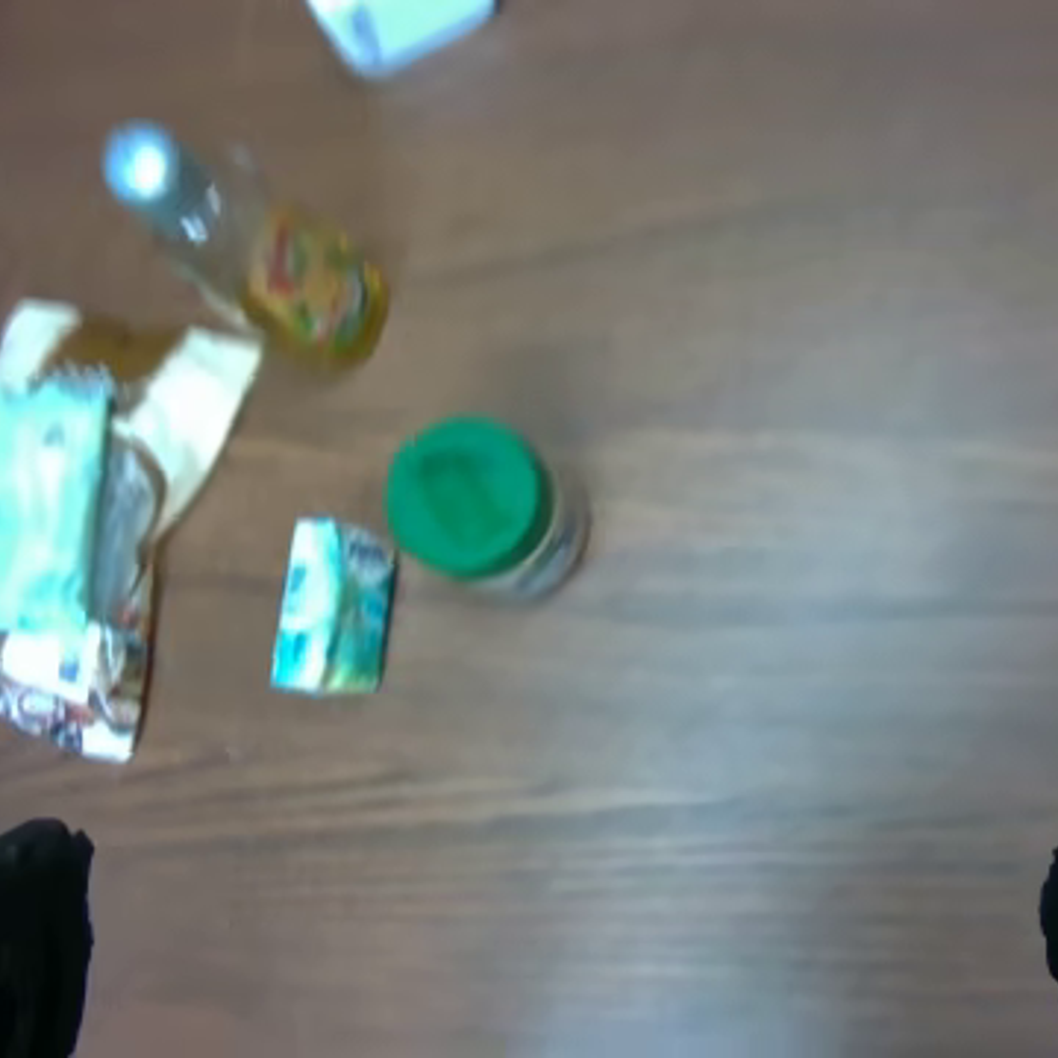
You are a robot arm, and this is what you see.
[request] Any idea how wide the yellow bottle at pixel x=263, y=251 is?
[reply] 0.046 metres
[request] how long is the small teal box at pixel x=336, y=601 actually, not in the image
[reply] 0.078 metres
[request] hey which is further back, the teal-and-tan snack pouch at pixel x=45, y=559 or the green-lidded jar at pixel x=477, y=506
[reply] The teal-and-tan snack pouch
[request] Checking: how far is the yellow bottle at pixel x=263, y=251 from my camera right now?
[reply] 0.400 metres
